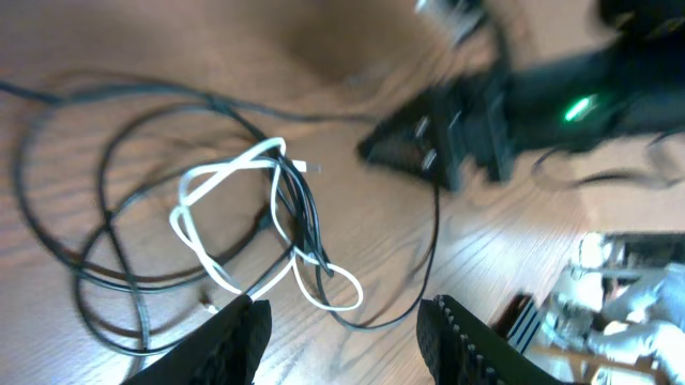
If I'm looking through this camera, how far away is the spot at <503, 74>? 20.8 centimetres
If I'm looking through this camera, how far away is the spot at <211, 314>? 29.4 centimetres
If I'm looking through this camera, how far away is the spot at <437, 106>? 19.0 centimetres
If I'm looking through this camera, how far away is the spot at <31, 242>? 23.1 centimetres
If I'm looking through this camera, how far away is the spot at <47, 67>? 24.5 centimetres
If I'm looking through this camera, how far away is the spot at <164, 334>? 27.2 centimetres
